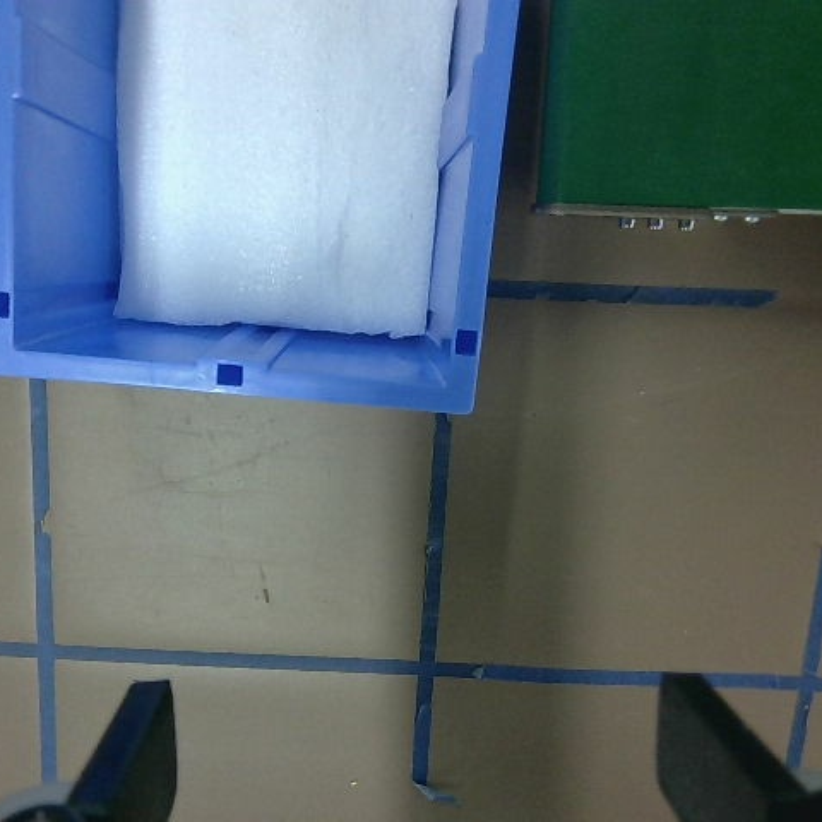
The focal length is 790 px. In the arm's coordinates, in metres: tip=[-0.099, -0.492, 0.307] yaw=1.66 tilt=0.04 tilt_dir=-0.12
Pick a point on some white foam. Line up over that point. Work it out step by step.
White foam: pixel (281, 119)
Spot straight below the gripper: (377, 434)
Offset right in the picture: about -0.047 m
Offset up in the picture: about 0.170 m
Picture right, in the arm's axes = (cos(yaw), sin(yaw)) = (cos(1.66), sin(1.66)) = (-0.089, 0.996)
Picture up, in the arm's axes = (-sin(yaw), cos(yaw)) = (-0.996, -0.089)
Move = offset right * picture right + offset up * picture up = -0.047 * (-0.089, 0.996) + 0.170 * (-0.996, -0.089) = (-0.165, -0.062) m
Goal = tip + move = (-0.099, -0.492) + (-0.165, -0.062) = (-0.264, -0.554) m
Length of the move = sqrt((-0.165)^2 + (-0.062)^2) = 0.176 m
Lined up already (within 0.02 m)? 0.176 >= 0.02, so no
